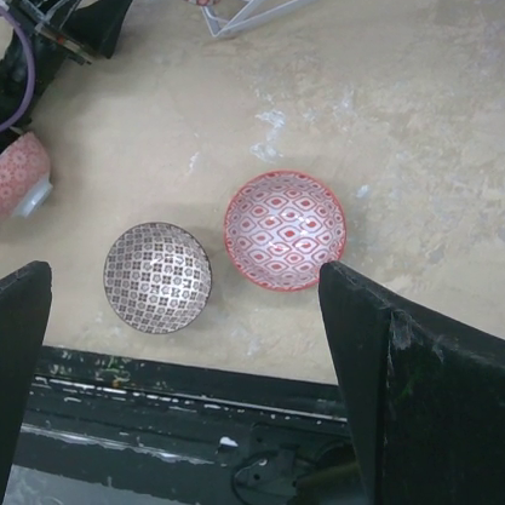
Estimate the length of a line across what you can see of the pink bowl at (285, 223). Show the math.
True span ~ 11.7 cm
Opposite edges: (243, 274), (324, 185)
Span in the image = sqrt((324 - 243)**2 + (274 - 185)**2) = 120 px
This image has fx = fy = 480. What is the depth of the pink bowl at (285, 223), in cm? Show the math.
Depth = focal length * true span / span in the image = 480 * 11.7 / 120 = 46.8 cm
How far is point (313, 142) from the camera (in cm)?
51.6
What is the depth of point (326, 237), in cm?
48.4
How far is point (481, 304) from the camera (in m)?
0.469
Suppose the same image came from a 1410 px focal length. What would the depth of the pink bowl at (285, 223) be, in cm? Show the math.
Depth = focal length * true span / span in the image = 1410 * 11.7 / 120 = 137.5 cm
